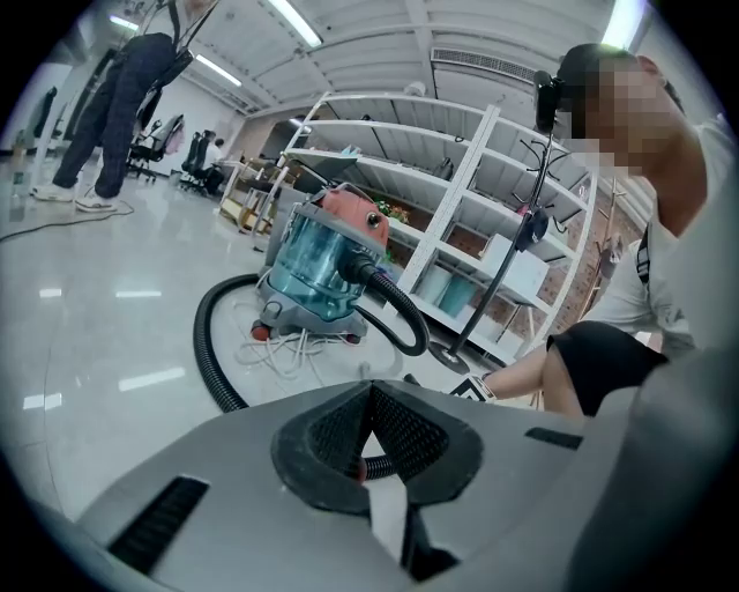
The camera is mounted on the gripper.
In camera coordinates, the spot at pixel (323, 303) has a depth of 46.7 cm.
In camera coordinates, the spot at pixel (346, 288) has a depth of 47.6 cm.
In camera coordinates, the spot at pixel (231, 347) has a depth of 31.8 cm.
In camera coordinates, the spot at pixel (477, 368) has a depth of 105.6 cm.
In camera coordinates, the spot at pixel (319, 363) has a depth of 43.2 cm.
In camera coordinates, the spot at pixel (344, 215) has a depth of 40.2 cm.
